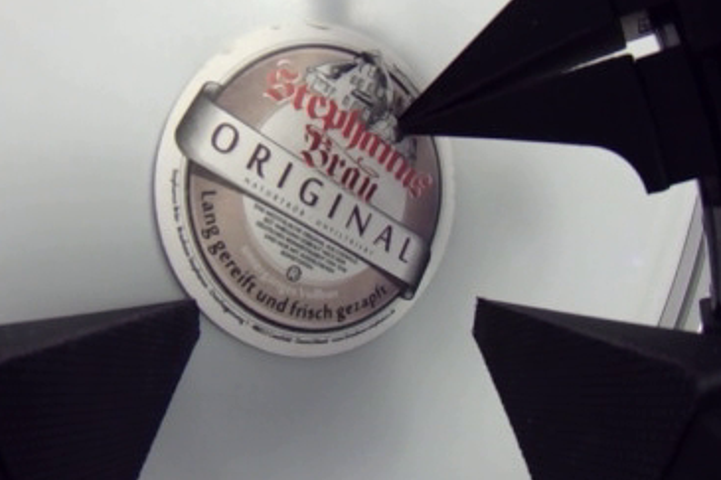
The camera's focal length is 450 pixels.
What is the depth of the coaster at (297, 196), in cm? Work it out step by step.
True size ≈ 9.8 cm
Edge pixels: (282, 28), (315, 354)
Size in the image = √((315 − 282)² + (354 − 28)²) = 328 px
Depth = focal length × true size ÷ size in the image = 450 × 9.8 ÷ 328 = 13.4 cm
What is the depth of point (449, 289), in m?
0.16
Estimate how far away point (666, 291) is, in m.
0.28
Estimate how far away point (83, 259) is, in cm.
10.0
